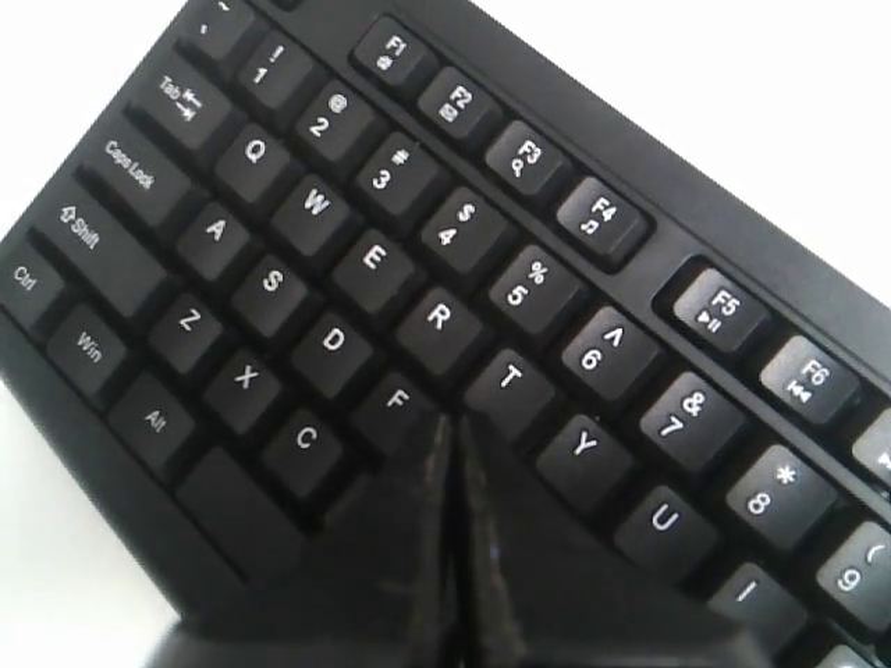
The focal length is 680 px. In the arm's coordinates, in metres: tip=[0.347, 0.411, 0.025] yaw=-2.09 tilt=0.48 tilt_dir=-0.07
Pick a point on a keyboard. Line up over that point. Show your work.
Keyboard: at (326, 230)
Where the gripper would land: (470, 481)
Error right in the image ≈ -0.033 m
Error up in the image ≈ 0.051 m
Image right, in the arm's axes = (cos(yaw), sin(yaw)) = (cos(-2.09), sin(-2.09)) = (-0.496, -0.868)
Image up, in the arm's axes = (-sin(yaw), cos(yaw)) = (0.868, -0.496)
Move = error right × image right + error up × image up = -0.033 × (-0.496, -0.868) + 0.051 × (0.868, -0.496) = (0.061, 0.003) m
Target = tip + move = (0.347, 0.411) + (0.061, 0.003) = (0.408, 0.414) m
Distance to move = √(0.061² + 0.003²) = 0.061 m
Lined up before moving (within 0.02 m)? 0.061 ≥ 0.02, so no
